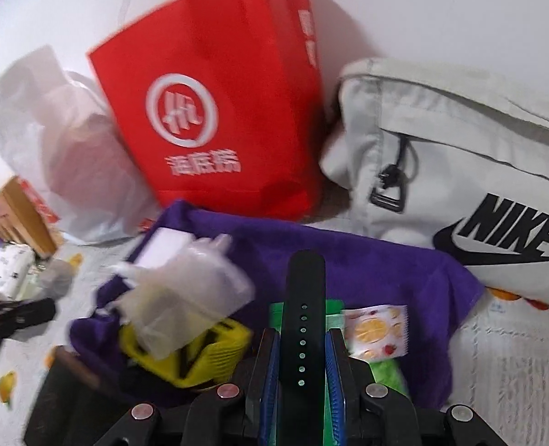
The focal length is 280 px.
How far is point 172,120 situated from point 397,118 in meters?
0.218

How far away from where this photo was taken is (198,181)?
325mm

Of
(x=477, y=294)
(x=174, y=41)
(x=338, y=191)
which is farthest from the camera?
(x=338, y=191)

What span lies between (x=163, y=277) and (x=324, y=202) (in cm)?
20.5

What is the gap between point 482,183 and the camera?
0.550 feet

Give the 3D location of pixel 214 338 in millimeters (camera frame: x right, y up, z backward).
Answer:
(-49, -90, -209)

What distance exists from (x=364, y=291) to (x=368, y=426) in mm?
185

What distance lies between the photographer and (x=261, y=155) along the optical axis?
10.82 inches

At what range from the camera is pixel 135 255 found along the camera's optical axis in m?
0.306

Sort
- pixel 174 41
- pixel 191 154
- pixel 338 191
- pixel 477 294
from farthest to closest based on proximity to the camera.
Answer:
1. pixel 338 191
2. pixel 191 154
3. pixel 174 41
4. pixel 477 294

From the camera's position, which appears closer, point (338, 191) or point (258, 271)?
point (258, 271)

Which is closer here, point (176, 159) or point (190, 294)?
point (190, 294)

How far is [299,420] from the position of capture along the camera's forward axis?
9.1 centimetres

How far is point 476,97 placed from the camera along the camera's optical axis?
0.155m

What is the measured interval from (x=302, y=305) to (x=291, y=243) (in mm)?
153

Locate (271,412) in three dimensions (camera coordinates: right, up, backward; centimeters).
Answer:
(-0.2, -5.8, -7.2)

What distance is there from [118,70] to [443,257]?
375 mm

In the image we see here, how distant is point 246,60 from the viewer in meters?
0.211

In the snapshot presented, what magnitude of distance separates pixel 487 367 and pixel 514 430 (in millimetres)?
64

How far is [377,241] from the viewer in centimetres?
23.8

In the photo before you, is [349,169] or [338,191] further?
[338,191]

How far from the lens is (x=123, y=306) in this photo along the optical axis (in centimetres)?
21.2

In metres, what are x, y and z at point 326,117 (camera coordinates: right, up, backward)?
(0.058, 0.127, -0.313)
